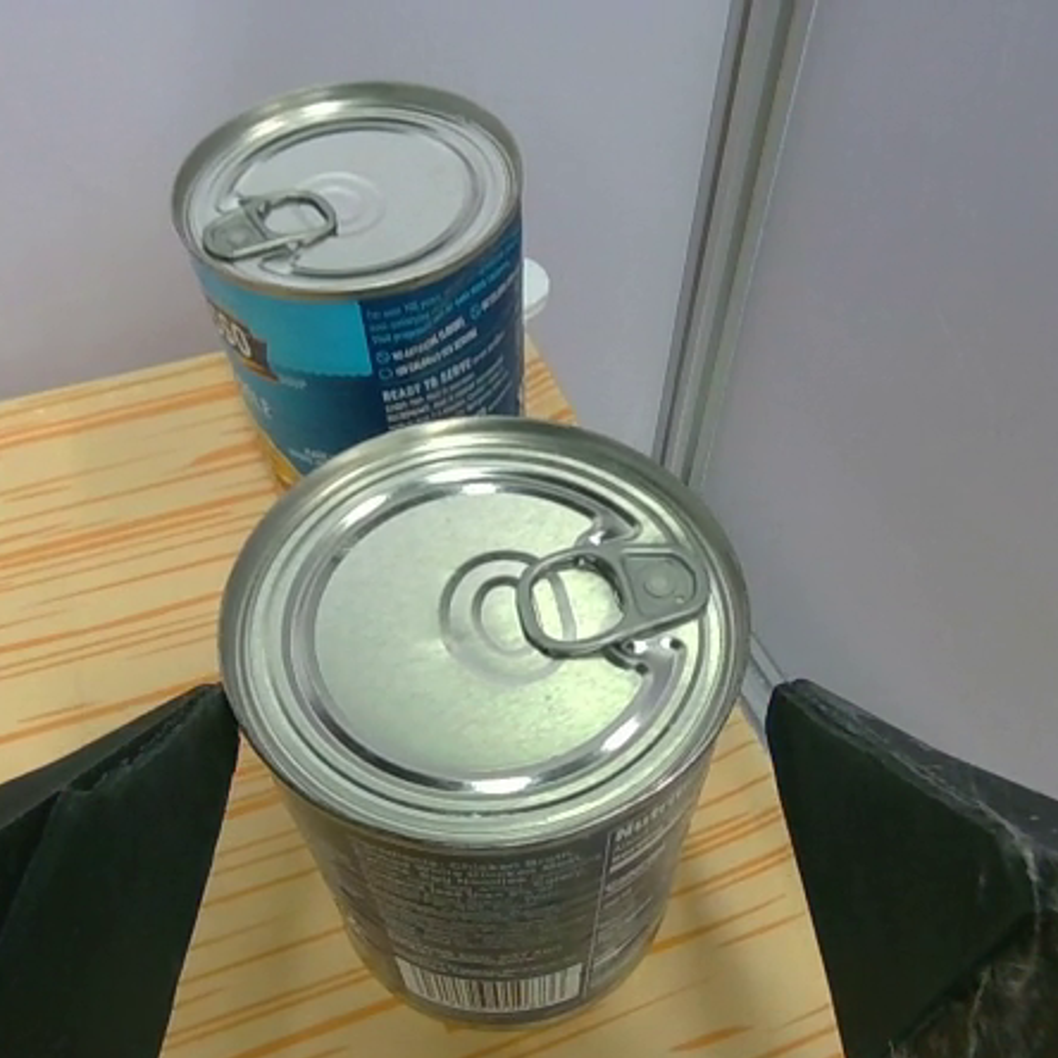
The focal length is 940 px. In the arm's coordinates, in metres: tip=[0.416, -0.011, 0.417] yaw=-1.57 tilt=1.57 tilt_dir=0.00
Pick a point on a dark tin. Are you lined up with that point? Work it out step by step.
Dark tin: at (484, 632)
Where the gripper would land, going straight down: (504, 699)
Error right in the image: about -0.004 m
Error up in the image: about 0.007 m
Image right, in the arm's axes = (cos(yaw), sin(yaw)) = (cos(-1.57), sin(-1.57)) = (0.001, -1.000)
Image up, in the arm's axes = (-sin(yaw), cos(yaw)) = (1.000, 0.001)
Move = error right * image right + error up * image up = -0.004 * (0.001, -1.000) + 0.007 * (1.000, 0.001) = (0.007, 0.004) m
Target = tip + move = (0.416, -0.011) + (0.007, 0.004) = (0.423, -0.007) m
Length of the move = sqrt(0.007^2 + 0.004^2) = 0.008 m
Lined up (within 0.02 m)? 0.008 < 0.02, so yes
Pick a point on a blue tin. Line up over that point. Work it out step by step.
Blue tin: at (353, 263)
Where the gripper would land, going straight down: (504, 699)
Error right in the image: about -0.038 m
Error up in the image: about 0.119 m
Image right, in the arm's axes = (cos(yaw), sin(yaw)) = (cos(-1.57), sin(-1.57)) = (0.001, -1.000)
Image up, in the arm's axes = (-sin(yaw), cos(yaw)) = (1.000, 0.001)
Move = error right * image right + error up * image up = -0.038 * (0.001, -1.000) + 0.119 * (1.000, 0.001) = (0.119, 0.038) m
Target = tip + move = (0.416, -0.011) + (0.119, 0.038) = (0.535, 0.027) m
Length of the move = sqrt(0.119^2 + 0.038^2) = 0.125 m
Lined up to begin with (within 0.02 m)? 0.125 >= 0.02, so no
